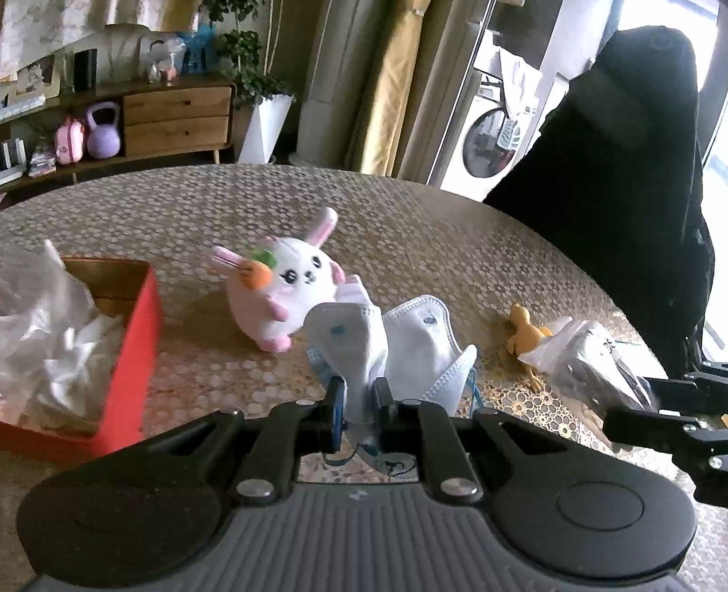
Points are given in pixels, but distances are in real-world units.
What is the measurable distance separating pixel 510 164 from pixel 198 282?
7.368ft

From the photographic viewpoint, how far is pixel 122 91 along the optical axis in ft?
3.399

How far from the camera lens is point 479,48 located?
4.023 ft

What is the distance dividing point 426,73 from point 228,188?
132.5cm

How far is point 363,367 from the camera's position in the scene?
0.146 meters

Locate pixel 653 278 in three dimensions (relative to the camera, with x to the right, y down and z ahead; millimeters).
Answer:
(727, -48, 649)

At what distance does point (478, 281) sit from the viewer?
49.7cm

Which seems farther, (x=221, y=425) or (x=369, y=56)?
(x=369, y=56)

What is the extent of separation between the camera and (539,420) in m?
0.330

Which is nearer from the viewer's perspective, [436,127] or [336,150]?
[436,127]

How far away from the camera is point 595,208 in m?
0.692

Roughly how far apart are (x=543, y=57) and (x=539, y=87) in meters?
0.221

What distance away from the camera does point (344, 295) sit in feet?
1.285

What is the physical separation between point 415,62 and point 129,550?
5.812 feet

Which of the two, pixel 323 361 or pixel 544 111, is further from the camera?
pixel 544 111

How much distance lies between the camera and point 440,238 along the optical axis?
1.845 feet

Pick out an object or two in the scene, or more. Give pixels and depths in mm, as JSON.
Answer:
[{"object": "yellow rubber duck toy", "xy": [523, 336], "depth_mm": 388}, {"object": "red box", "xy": [133, 346], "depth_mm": 225}, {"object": "black chair", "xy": [616, 178], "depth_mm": 646}, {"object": "wooden sideboard", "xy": [175, 118], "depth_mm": 1234}, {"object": "white plush rabbit", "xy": [286, 285], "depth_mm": 286}]

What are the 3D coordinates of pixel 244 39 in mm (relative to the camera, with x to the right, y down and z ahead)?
(-556, -1218, 1247)
